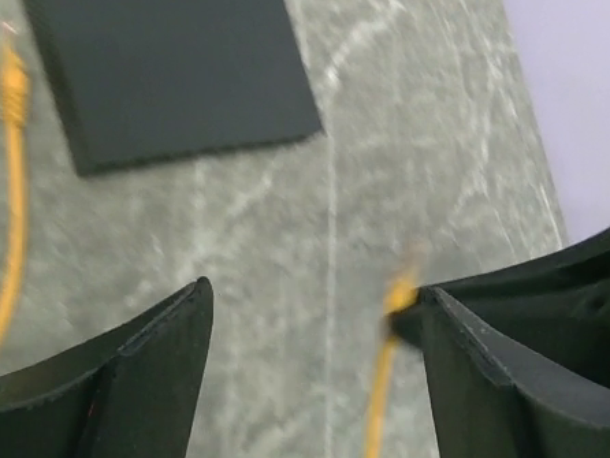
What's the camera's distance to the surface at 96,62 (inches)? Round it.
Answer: 10
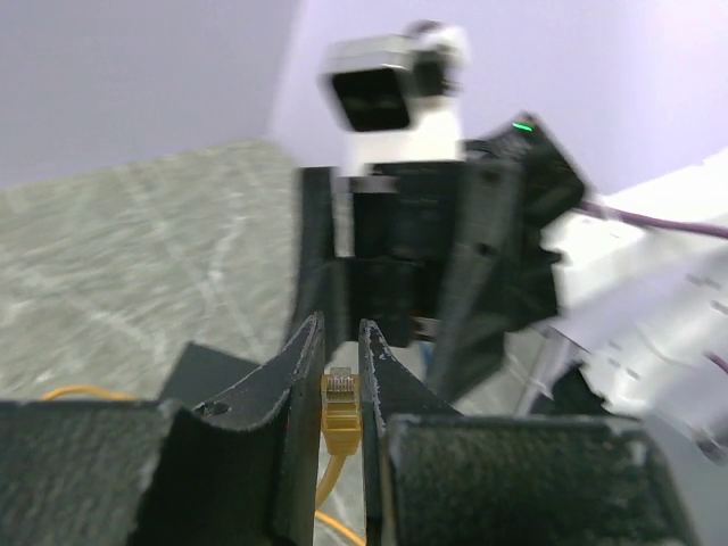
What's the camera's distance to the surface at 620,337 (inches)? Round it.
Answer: 18
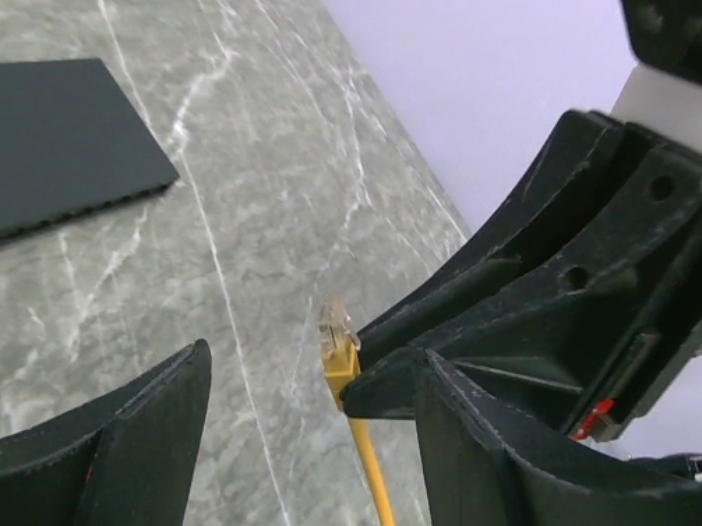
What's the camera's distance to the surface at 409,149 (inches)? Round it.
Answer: 28
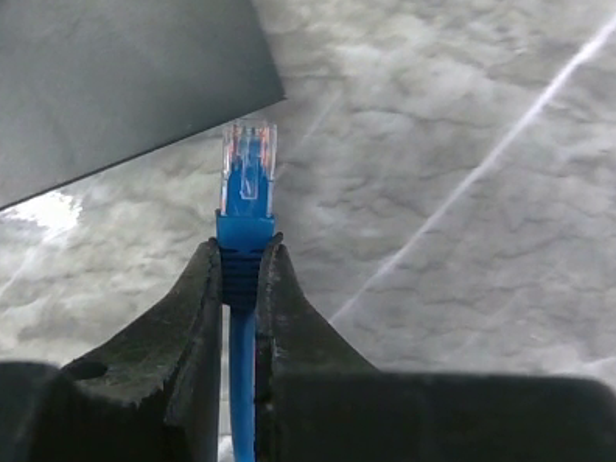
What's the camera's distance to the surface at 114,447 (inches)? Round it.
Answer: 2
